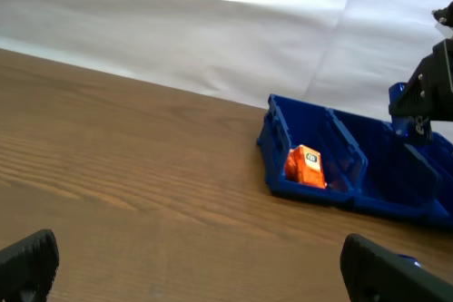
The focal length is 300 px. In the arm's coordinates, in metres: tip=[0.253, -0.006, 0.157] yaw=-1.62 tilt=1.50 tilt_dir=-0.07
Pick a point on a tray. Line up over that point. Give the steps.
Tray: pixel (322, 191)
Spot straight below the gripper: below the image
Gap right in the image ~ 0.181 m
Gap up in the image ~ 0.230 m
Image right, in the arm's axes = (cos(yaw), sin(yaw)) = (cos(-1.62), sin(-1.62)) = (-0.049, -0.999)
Image up, in the arm's axes = (-sin(yaw), cos(yaw)) = (0.999, -0.049)
Move = gap right * image right + gap up * image up = 0.181 * (-0.049, -0.999) + 0.230 * (0.999, -0.049) = (0.221, -0.192) m
New position = tip + move = (0.253, -0.006) + (0.221, -0.192) = (0.474, -0.198) m
Length of the move = sqrt(0.221**2 + (-0.192)**2) = 0.293 m
Lined up to begin with (within 0.02 m)? 0.293 >= 0.02, so no
